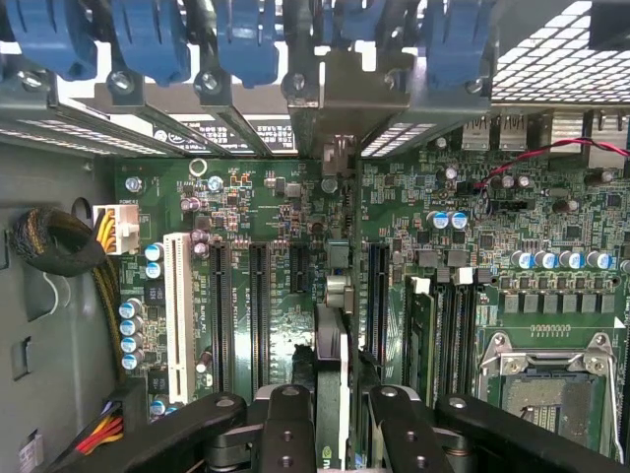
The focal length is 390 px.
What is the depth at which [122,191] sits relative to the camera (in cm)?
19.8

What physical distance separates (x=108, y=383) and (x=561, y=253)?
24.9 centimetres

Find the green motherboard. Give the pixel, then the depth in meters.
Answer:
(294, 227), 0.201 meters

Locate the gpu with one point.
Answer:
(333, 296)

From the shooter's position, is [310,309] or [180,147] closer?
[180,147]

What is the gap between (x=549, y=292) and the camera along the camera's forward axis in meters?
0.20

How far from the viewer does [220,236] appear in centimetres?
20.1

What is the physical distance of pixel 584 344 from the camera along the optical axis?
8.23 inches

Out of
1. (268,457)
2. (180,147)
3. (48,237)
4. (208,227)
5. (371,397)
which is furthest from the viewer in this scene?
(208,227)

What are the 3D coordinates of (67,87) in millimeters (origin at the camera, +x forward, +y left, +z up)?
(89, 57, 36)

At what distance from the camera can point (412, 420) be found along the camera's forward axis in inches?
3.59

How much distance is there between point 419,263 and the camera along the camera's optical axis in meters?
0.20

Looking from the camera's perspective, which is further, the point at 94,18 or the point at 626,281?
the point at 626,281

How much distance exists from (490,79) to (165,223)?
0.16m

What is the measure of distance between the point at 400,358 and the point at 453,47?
0.17 m

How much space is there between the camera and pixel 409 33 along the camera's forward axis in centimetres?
8.0

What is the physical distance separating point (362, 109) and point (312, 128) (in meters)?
0.03

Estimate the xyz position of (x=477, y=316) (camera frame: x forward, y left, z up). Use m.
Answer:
(0.207, -0.088, -0.041)

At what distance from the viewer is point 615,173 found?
20.0cm
